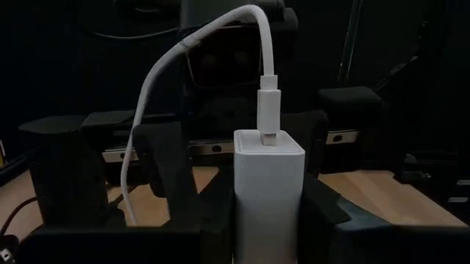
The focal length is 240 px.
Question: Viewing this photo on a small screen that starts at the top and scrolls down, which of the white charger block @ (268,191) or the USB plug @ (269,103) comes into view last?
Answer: the white charger block

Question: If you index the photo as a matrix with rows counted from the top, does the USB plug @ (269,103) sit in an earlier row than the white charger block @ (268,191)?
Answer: yes

